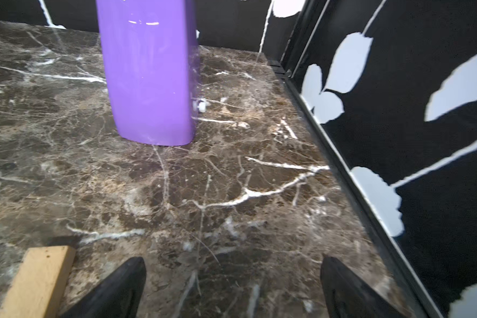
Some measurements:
Input: How far is the yellow block from the fingertips, broken down into sideways, up-down and forward-back? Answer in metres.
Output: Looks like 0.125 m left, 0.035 m down and 0.003 m forward.
